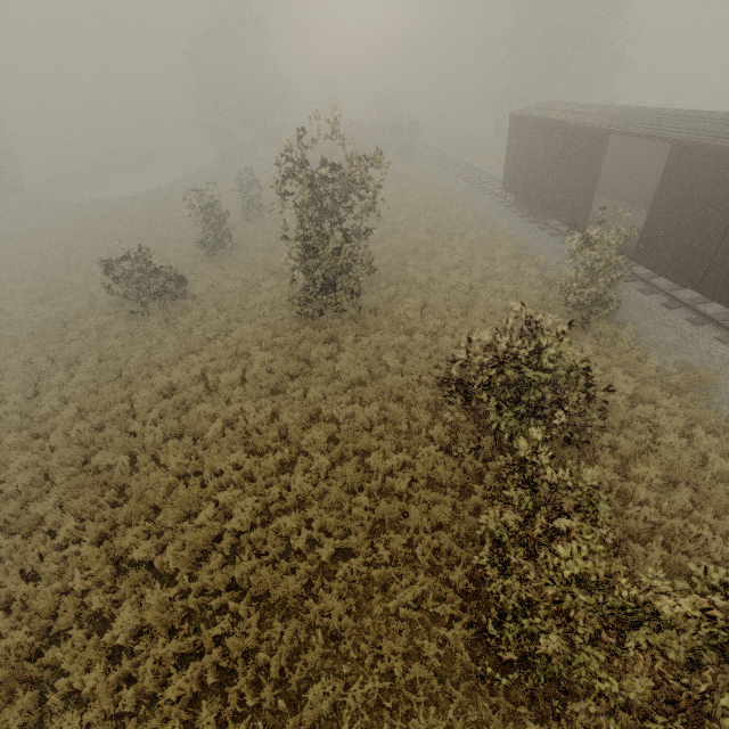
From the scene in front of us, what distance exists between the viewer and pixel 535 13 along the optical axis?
30.1m

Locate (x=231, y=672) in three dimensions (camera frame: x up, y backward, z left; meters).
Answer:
(-5.37, -6.35, 2.31)

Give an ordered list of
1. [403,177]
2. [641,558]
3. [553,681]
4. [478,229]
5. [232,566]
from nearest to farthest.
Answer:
[553,681] < [641,558] < [232,566] < [478,229] < [403,177]

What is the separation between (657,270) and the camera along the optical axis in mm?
11609

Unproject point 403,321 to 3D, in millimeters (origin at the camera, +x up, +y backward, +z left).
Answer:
(1644, -14031, -1513)

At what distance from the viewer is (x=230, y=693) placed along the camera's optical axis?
234 inches

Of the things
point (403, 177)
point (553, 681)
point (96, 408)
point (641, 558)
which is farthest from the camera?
point (403, 177)

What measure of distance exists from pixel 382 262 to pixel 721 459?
47.0 ft

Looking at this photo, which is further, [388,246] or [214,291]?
[388,246]

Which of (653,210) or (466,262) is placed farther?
(466,262)

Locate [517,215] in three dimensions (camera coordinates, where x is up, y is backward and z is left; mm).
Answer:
(8373, -20531, -8630)

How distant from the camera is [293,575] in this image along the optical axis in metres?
7.17

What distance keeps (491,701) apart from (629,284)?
13.8 m

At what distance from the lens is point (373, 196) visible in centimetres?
1123

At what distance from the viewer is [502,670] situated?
596cm

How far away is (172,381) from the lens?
43.0ft

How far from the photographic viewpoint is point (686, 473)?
26.0 ft

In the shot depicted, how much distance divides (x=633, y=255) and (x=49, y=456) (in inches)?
772

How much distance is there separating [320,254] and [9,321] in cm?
1693

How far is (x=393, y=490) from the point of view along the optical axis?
28.7ft

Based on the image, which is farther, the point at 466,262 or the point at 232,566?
the point at 466,262

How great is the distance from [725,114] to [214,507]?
1810cm
